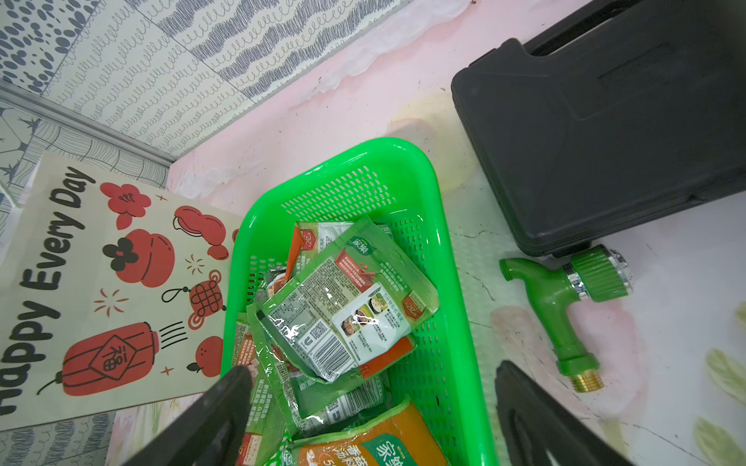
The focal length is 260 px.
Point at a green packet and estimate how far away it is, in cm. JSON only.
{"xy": [343, 316], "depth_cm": 27.0}
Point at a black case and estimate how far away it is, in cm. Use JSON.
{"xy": [602, 113], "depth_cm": 19.5}
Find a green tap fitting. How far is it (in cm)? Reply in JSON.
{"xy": [594, 275], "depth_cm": 19.6}
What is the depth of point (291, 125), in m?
0.515
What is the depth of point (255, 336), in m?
0.276
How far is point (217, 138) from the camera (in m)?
0.666
